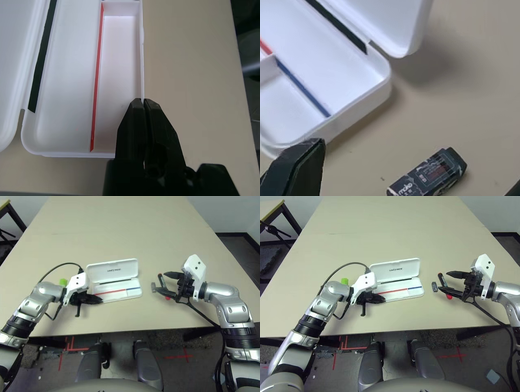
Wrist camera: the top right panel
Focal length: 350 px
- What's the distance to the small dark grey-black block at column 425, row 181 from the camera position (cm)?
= 17.2
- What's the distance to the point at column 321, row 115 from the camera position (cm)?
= 20.2
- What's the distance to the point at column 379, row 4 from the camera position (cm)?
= 19.7
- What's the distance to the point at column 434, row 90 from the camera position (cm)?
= 22.1
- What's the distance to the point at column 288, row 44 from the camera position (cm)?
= 23.4
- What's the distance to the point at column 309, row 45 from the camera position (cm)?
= 23.3
